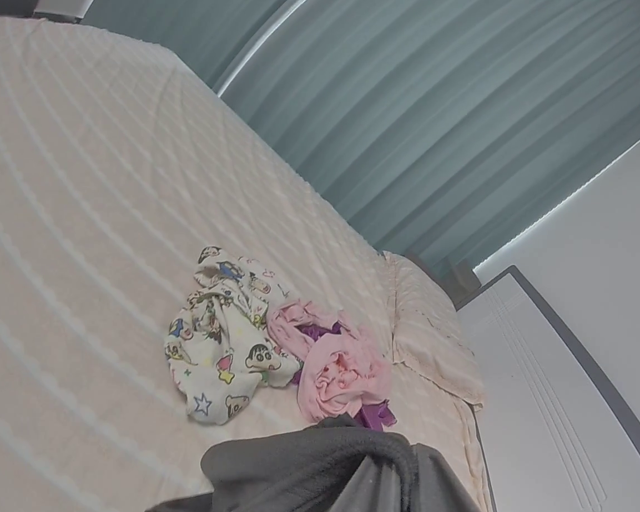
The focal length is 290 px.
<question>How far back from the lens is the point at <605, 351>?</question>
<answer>525 millimeters</answer>
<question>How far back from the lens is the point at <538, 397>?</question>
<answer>611 millimeters</answer>
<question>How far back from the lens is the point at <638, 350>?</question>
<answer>433 millimeters</answer>
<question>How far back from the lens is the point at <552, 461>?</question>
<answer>438 millimeters</answer>
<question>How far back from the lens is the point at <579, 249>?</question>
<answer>915 millimeters</answer>
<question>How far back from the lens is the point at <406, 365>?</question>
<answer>752 millimeters</answer>
